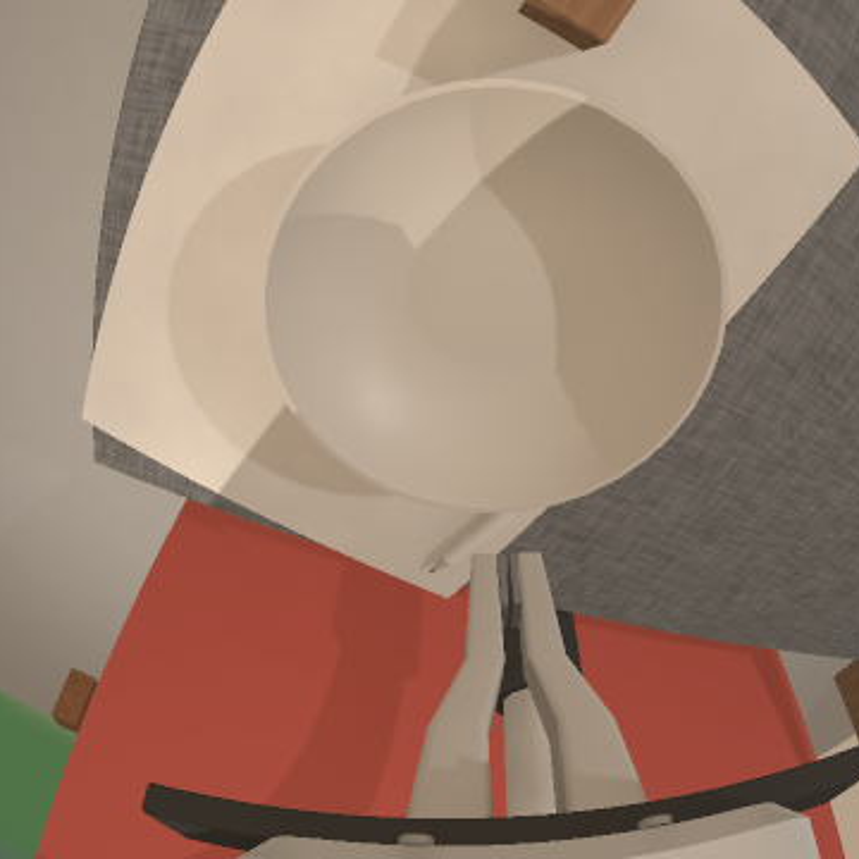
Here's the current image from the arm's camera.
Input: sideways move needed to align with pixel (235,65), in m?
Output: Roughly 0.108 metres to the left.
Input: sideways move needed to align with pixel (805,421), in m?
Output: Roughly 0.213 metres to the right.
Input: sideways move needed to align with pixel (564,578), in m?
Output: Roughly 0.069 metres to the right.
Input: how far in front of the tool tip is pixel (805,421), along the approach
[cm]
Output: Around 16.1 centimetres forward.
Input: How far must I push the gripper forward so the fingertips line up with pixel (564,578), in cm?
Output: Pixel (564,578): 16.4 centimetres.
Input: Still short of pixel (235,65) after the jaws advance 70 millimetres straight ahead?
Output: Yes
